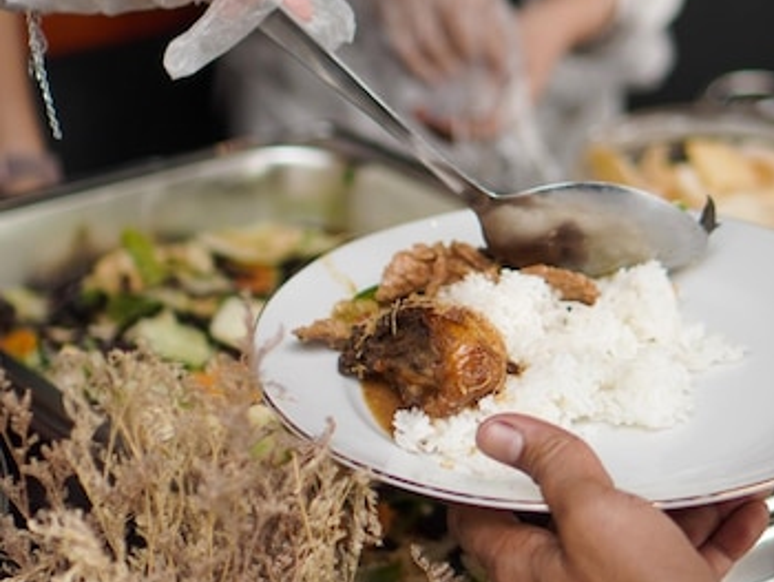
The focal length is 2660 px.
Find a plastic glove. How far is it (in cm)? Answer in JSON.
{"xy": [425, 1], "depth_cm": 185.0}
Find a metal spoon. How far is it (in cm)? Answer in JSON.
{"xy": [534, 211], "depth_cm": 133.7}
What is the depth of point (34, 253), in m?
1.71
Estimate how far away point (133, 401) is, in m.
1.14
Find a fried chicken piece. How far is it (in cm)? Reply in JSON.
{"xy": [430, 355], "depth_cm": 120.7}
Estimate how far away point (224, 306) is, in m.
1.65
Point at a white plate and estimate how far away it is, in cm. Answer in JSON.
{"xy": [635, 459], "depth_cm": 118.2}
